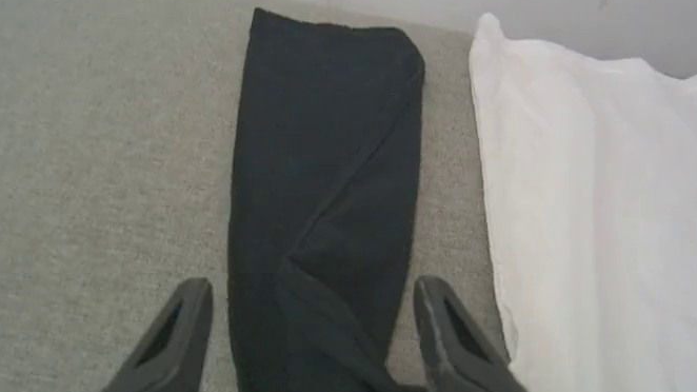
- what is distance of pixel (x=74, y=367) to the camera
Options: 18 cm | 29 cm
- 18 cm
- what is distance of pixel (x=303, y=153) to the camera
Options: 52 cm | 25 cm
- 25 cm
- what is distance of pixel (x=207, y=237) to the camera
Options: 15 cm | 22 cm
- 22 cm
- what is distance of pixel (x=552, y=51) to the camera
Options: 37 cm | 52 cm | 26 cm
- 37 cm
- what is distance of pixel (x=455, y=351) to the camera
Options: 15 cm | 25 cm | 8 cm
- 8 cm
